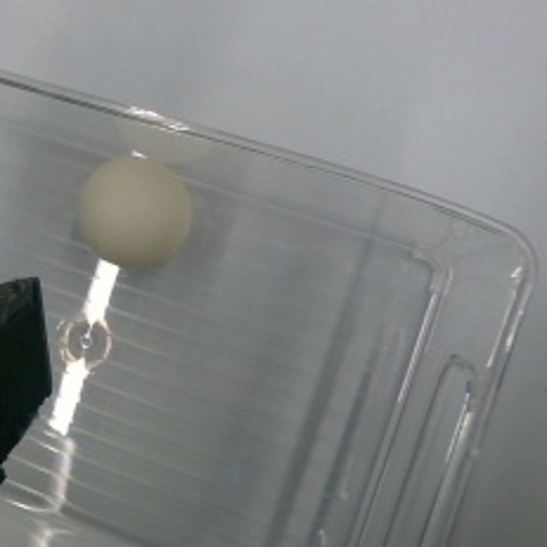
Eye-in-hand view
Operator: Tell me if the white ball at (133, 197) would slide into a 2 cm opening without touching the sides.
[A] Yes [B] No
Robot: [B] No
